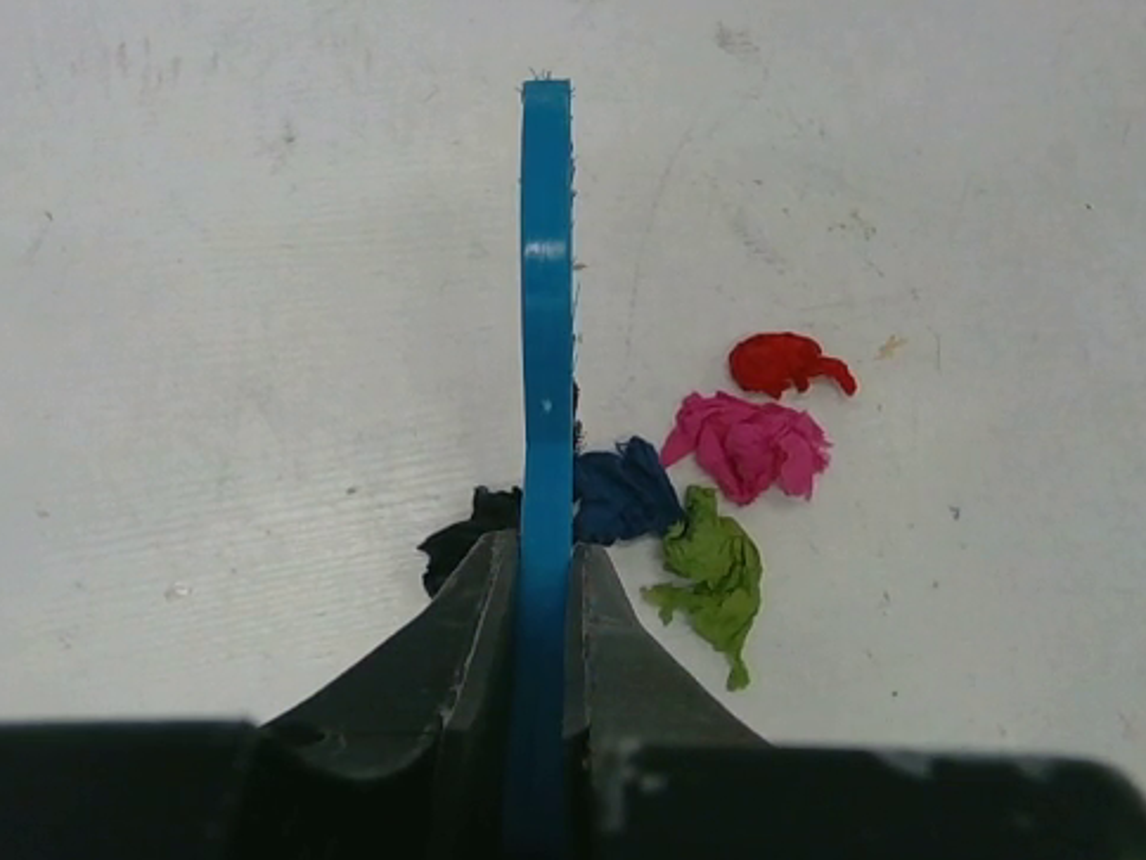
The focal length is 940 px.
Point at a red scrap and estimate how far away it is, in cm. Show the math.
Pixel: (780, 361)
Opposite edges: (730, 366), (843, 362)
Apparent size = √((843 - 730)² + (366 - 362)²) = 113 px
True size ≈ 4.7 cm
Depth = focal length · true size / apparent size = 940 · 4.7 / 113 = 39.1 cm
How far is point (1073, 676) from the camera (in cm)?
37.1
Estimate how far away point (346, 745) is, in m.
0.068
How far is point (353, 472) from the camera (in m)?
0.352
